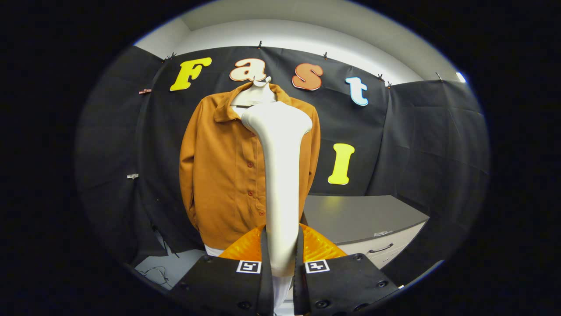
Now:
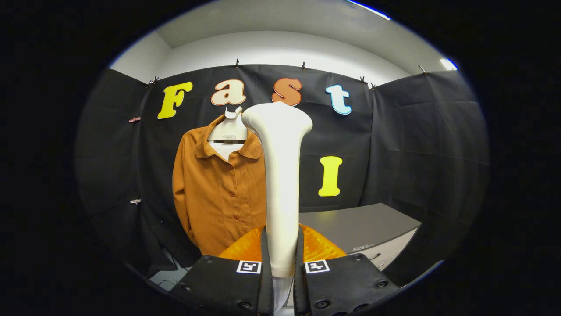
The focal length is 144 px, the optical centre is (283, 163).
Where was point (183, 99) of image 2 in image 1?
[200, 73]
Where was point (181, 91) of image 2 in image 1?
[199, 65]
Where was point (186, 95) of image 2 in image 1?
[204, 69]
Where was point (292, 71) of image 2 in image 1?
[314, 58]
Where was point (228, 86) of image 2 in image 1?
[248, 64]
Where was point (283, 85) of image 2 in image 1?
[304, 70]
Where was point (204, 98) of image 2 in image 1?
[222, 73]
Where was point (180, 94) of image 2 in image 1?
[197, 68]
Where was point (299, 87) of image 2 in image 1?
[320, 73]
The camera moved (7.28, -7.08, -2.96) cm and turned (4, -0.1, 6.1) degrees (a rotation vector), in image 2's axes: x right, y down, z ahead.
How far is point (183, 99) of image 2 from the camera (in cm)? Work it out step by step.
In image 1: (200, 73)
Lens distortion: too large to triangulate
Depth by eye ≈ 72.6 cm
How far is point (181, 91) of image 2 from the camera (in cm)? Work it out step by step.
In image 1: (199, 65)
Lens distortion: too large to triangulate
Depth by eye ≈ 71.5 cm
